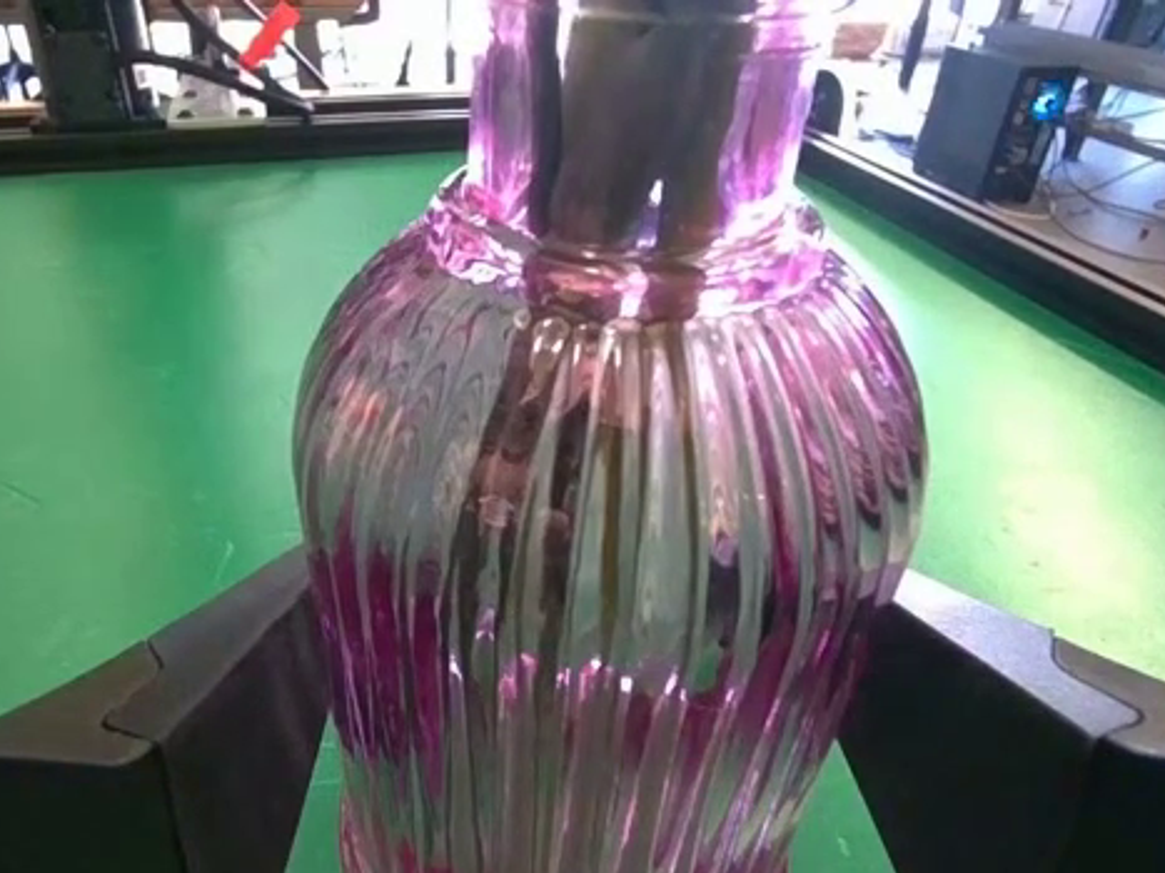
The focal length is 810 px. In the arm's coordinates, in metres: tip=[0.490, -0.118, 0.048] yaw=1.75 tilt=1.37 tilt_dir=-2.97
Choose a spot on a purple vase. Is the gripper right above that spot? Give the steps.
Purple vase: at (609, 420)
Going straight down, the gripper lands at: (562, 810)
Offset right in the picture: about -0.005 m (measured in the arm's xy plane; from this camera angle, the point appears right of the landing spot)
Offset up in the picture: about -0.028 m (measured in the arm's xy plane; from this camera angle, the point appears above the landing spot)
Picture right, in the arm's axes = (cos(yaw), sin(yaw)) = (cos(1.75), sin(1.75)) = (-0.178, 0.984)
Picture up, in the arm's axes = (-sin(yaw), cos(yaw)) = (-0.984, -0.178)
Move = offset right * picture right + offset up * picture up = -0.005 * (-0.178, 0.984) + (-0.028) * (-0.984, -0.178) = (0.028, 0.000) m
Goal = tip + move = (0.490, -0.118) + (0.028, 0.000) = (0.518, -0.118) m
Distance to move = sqrt(0.028^2 + 0.000^2) = 0.028 m
Lined up (within 0.02 m)? 0.028 >= 0.02, so no
